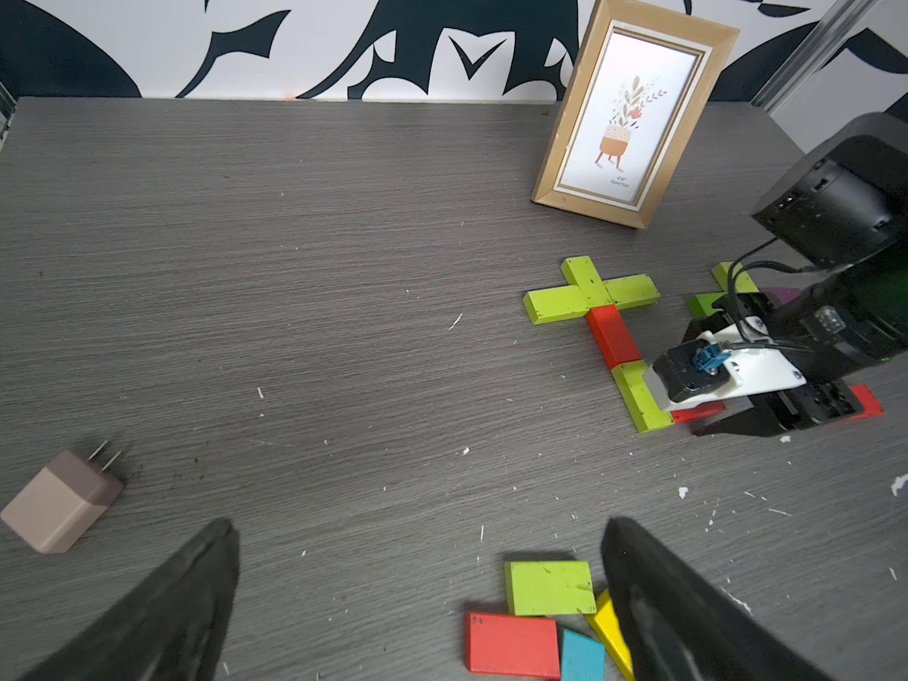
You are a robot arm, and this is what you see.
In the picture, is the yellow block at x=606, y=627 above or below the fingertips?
below
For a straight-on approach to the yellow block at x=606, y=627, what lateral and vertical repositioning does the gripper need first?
right by 13.2 cm, then down by 20.1 cm
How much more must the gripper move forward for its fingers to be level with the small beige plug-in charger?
approx. 11.2 cm
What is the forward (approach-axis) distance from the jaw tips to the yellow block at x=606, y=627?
approx. 8.3 cm
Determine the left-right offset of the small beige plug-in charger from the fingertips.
left by 22.0 cm
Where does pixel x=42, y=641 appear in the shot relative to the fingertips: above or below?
below
